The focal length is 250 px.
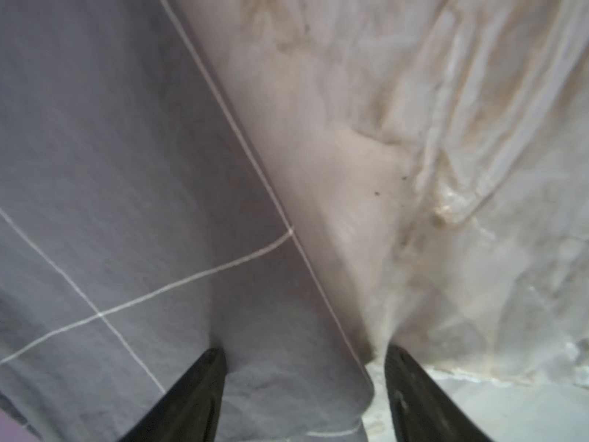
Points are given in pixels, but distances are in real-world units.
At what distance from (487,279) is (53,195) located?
13.7cm

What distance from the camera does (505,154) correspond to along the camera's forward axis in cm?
6.0

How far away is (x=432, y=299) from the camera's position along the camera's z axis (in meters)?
0.081

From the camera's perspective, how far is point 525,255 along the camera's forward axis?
0.225 ft

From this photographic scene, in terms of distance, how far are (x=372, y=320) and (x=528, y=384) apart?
0.195 ft

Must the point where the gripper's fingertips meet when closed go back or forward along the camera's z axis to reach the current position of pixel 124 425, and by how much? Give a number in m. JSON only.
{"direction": "forward", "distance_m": 0.035}

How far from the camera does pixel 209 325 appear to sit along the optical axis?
0.318 ft

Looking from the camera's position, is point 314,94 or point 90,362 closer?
point 314,94

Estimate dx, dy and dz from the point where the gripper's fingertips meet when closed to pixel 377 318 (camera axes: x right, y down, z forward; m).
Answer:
(0.025, -0.017, -0.007)

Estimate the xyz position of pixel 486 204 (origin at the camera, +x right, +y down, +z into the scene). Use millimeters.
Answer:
(53, -4, 66)

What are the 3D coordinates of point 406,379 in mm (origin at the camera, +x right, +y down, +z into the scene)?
(35, 46, 76)

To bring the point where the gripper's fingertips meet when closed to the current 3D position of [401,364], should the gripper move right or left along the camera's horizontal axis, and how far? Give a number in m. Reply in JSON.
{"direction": "right", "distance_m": 0.031}

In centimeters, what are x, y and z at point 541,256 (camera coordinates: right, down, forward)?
(7.1, 0.9, 6.8)

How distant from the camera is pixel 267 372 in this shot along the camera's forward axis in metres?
0.099

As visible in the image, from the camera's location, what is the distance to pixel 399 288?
8.2 centimetres

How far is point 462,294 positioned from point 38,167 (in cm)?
13.6

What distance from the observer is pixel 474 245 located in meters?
0.071

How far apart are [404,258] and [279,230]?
0.134 ft

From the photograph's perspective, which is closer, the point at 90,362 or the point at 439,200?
the point at 439,200

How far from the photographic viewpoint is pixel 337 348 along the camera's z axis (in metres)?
0.093

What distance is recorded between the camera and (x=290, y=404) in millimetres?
103

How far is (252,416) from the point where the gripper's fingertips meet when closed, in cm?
4.0

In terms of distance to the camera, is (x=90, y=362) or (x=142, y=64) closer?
(x=142, y=64)

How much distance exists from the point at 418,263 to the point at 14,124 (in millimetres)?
125
